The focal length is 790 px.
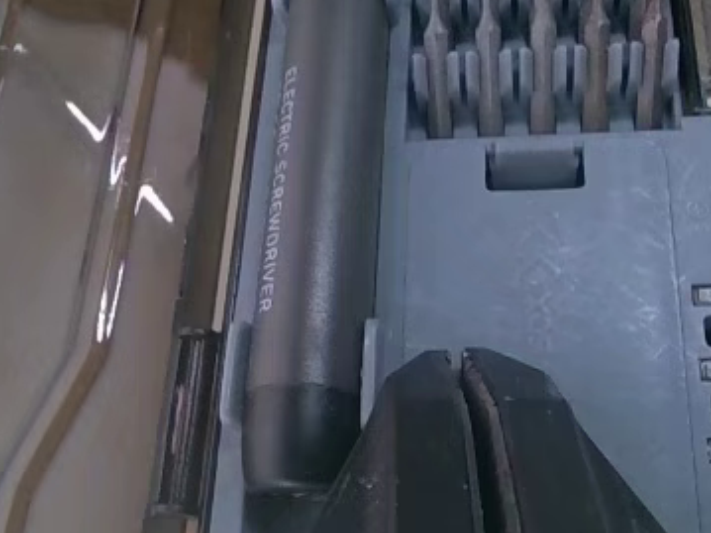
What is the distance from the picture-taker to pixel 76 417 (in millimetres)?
128

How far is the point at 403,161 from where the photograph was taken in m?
0.119

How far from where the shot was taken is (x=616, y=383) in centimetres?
10.1

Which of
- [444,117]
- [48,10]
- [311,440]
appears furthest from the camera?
[48,10]

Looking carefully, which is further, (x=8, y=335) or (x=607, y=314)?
(x=8, y=335)

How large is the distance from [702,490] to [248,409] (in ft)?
0.191

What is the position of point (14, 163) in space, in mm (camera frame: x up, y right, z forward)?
(19, -65, 152)

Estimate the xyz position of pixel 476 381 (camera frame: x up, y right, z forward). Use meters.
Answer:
(-0.013, 0.014, 0.089)

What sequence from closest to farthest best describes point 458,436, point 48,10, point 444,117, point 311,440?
1. point 458,436
2. point 311,440
3. point 444,117
4. point 48,10

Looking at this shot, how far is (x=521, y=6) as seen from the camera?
12.9 cm

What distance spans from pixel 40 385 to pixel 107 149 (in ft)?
0.149

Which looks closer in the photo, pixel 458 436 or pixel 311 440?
pixel 458 436

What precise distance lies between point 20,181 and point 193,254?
0.044 meters

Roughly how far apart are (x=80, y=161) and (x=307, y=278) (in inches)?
2.61

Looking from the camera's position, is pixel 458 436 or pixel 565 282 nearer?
pixel 458 436

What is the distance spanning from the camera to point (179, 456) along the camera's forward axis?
111 mm

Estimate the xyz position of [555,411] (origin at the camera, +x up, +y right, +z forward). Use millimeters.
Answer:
(-15, 21, 81)

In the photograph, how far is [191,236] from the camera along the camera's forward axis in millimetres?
132

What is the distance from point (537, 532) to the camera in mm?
60

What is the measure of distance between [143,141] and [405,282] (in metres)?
0.065

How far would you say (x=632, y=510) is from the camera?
0.065 metres

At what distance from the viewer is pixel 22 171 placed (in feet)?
0.495
